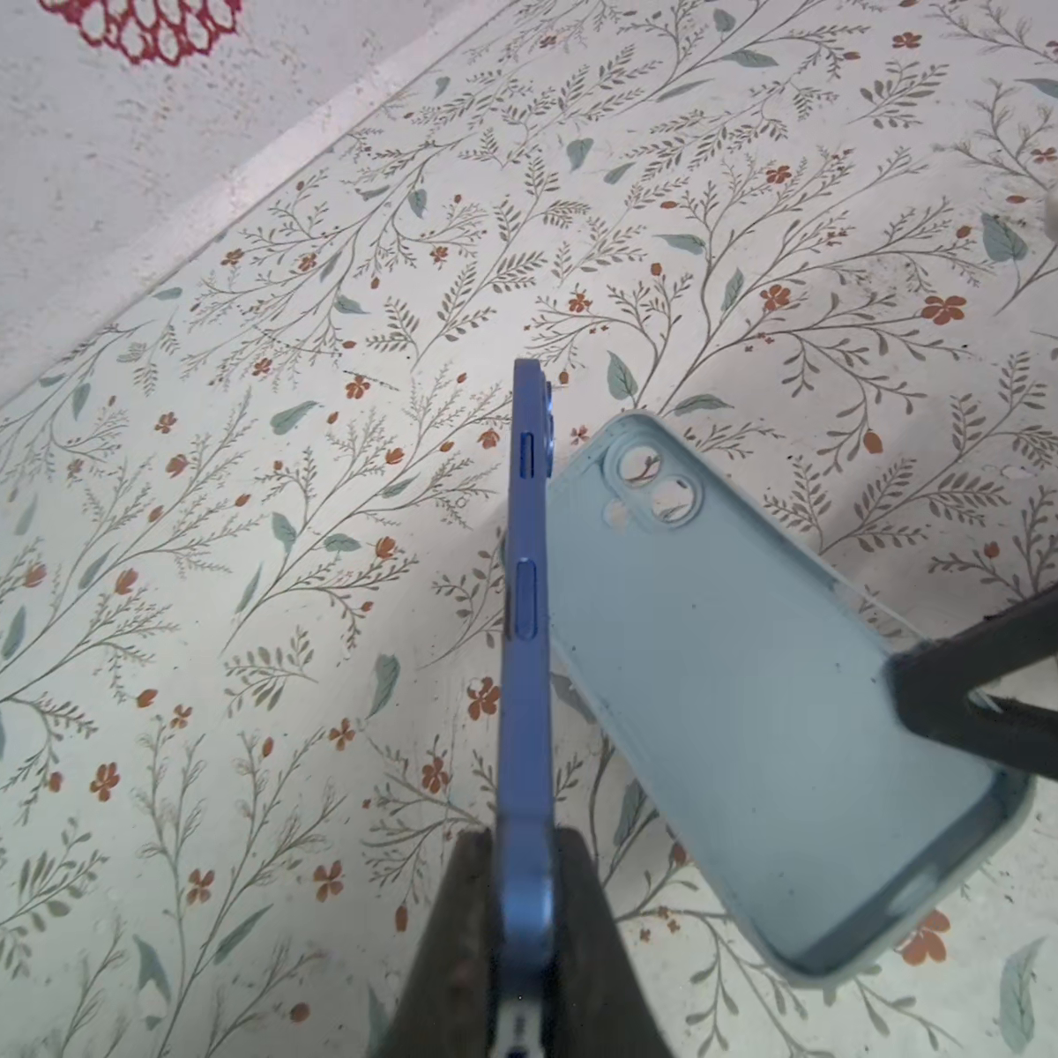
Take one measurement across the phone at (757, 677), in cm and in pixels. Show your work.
Physical size ≈ 8.2 cm
Edge pixels: (639, 783), (856, 590)
Size in pixels = √((856 − 639)² + (783 − 590)²) = 290 px
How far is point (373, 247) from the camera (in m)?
0.423
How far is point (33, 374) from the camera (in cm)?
46.6
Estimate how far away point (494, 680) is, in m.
0.265
